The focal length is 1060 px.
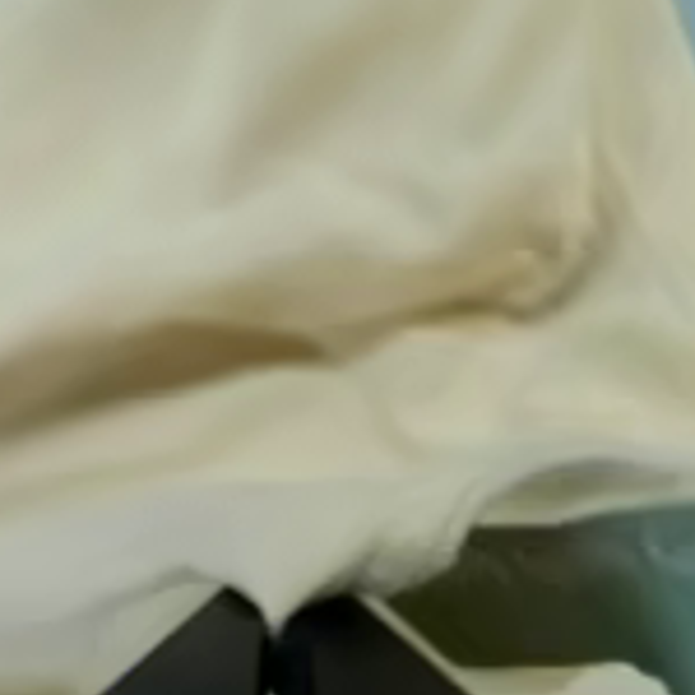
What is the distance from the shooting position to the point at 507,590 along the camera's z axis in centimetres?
28.7

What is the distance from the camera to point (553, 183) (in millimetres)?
261

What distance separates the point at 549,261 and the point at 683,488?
0.06 meters

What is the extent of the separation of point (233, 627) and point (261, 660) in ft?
0.03

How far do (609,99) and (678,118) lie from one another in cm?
1.6

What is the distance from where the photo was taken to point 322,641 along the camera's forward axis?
0.507ft

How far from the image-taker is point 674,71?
0.829ft

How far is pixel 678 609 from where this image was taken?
273 millimetres

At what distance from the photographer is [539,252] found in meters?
0.27

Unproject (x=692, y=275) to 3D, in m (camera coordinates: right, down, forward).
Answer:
(0.081, -0.017, 0.257)

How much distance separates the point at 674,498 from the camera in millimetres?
266

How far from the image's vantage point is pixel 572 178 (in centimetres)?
26.0

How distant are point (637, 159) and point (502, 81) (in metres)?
0.04

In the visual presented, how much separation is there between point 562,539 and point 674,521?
0.03 meters

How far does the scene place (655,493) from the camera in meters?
0.27

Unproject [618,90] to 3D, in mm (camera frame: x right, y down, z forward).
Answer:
(63, -60, 256)

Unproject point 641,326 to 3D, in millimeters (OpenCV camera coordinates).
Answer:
(70, -5, 261)

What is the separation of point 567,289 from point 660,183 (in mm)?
32
